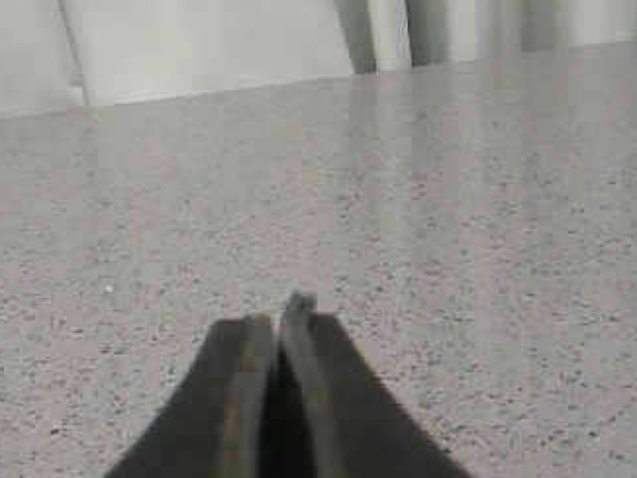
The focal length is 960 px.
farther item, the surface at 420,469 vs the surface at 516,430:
the surface at 516,430
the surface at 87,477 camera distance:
28.2 centimeters
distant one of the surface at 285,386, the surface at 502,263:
the surface at 502,263
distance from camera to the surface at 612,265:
37.8 centimeters
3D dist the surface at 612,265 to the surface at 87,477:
21.2 centimeters
